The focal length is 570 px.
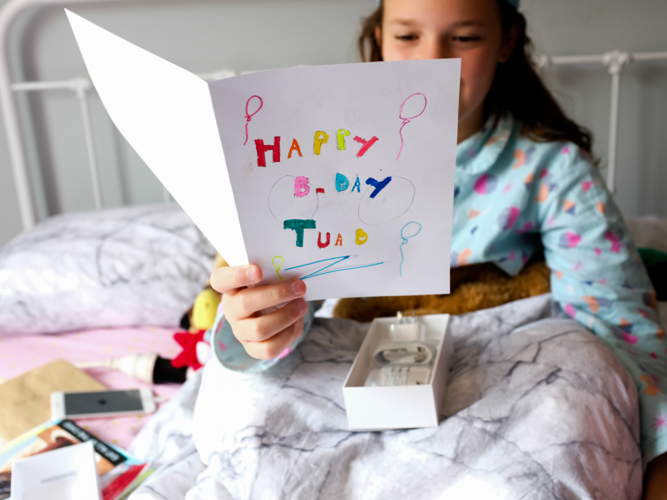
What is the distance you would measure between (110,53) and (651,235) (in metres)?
1.20

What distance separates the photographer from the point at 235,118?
478 mm

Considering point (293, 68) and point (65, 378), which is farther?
point (65, 378)

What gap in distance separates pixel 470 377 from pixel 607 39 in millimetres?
1182

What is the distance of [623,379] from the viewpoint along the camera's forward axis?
65cm

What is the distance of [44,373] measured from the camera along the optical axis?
1033 millimetres

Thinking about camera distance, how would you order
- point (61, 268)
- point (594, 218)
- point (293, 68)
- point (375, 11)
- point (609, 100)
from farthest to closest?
1. point (609, 100)
2. point (61, 268)
3. point (375, 11)
4. point (594, 218)
5. point (293, 68)

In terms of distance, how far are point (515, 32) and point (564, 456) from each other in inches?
27.0

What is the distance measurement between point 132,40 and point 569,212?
134 cm

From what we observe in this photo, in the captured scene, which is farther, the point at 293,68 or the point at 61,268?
the point at 61,268

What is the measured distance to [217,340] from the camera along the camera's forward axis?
71cm

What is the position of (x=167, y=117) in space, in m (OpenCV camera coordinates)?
(-0.14, -0.12, 0.50)

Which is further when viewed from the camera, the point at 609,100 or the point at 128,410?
the point at 609,100

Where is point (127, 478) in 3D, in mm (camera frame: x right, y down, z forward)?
(-268, 297, 749)

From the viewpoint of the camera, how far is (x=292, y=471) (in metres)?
0.59

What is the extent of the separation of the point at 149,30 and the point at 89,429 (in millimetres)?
1159

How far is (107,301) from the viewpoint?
1.25 metres

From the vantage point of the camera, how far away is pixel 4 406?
0.94m

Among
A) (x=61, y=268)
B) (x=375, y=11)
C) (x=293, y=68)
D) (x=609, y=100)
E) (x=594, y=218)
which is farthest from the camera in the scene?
(x=609, y=100)

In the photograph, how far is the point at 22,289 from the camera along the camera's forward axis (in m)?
1.26

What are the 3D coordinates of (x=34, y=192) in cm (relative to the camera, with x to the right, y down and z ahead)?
(-92, -18, 178)

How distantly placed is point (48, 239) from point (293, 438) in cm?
98

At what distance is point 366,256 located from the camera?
560 mm
